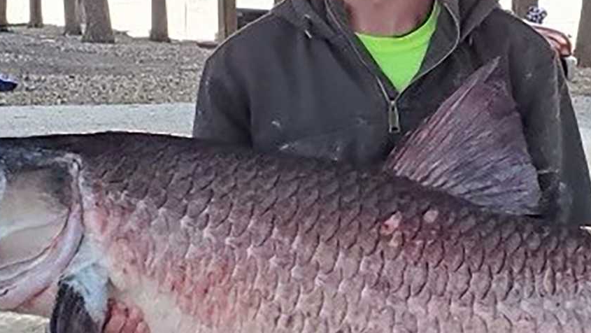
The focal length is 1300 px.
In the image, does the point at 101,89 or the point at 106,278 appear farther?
the point at 101,89

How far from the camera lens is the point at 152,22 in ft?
107

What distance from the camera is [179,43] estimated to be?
96.5 ft

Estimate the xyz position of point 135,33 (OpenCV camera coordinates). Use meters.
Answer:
(-4.64, -3.86, 38.21)

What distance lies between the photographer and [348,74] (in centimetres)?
211

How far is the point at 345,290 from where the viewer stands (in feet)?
5.92

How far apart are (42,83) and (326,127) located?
606 inches

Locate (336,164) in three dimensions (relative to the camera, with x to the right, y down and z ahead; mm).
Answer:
(61, -4, 1918)

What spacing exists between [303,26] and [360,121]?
0.60 feet

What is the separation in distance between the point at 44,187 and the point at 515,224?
678mm

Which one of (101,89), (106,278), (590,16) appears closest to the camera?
(106,278)

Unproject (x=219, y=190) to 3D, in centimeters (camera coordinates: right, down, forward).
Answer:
(-11, 3, 186)

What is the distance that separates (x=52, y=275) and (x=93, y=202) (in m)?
0.11

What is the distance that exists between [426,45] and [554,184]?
1.02 feet

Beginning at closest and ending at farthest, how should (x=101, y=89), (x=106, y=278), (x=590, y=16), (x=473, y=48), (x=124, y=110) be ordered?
(x=106, y=278), (x=473, y=48), (x=124, y=110), (x=101, y=89), (x=590, y=16)

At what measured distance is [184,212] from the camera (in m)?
1.83

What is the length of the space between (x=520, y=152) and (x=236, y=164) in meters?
0.44

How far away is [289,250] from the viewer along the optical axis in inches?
71.8

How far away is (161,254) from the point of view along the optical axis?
1803mm

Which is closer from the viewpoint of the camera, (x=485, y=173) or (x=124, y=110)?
(x=485, y=173)

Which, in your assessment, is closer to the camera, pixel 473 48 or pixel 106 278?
pixel 106 278

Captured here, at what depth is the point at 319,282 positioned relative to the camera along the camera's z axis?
1807 millimetres

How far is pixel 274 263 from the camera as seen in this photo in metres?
1.82
